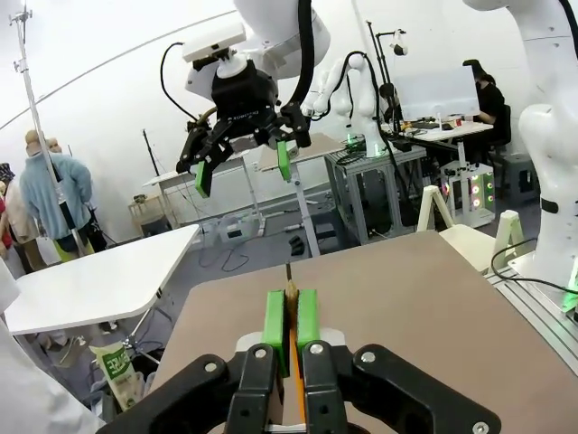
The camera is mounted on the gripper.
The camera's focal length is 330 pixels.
The camera is separated from the spot at [333, 171] by two hundred eighty-one centimetres.
In this image, the depth of the spot at [417, 19] is roughly three hundred forty centimetres.
Comparing the spot at [72, 134] with the spot at [555, 179], the nearer to the camera is the spot at [555, 179].
In the real scene, the spot at [145, 49] and the spot at [333, 171] are separated by two hundred ninety-one centimetres, point to point.
In the depth comparison of the spot at [151, 337] and the spot at [128, 149], the closer one is the spot at [151, 337].
The depth at the spot at [145, 49] is three hundred forty-seven centimetres.
Measured in 3D, the distance from the spot at [72, 134] to the spot at [128, 149] is ninety-seven centimetres.
